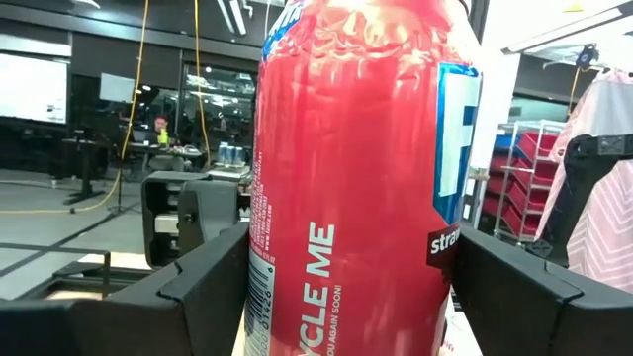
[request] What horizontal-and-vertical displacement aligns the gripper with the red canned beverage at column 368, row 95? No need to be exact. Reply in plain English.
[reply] That's 1 mm to the right and 49 mm up.
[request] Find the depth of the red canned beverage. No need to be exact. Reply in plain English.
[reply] The depth is 71 mm.
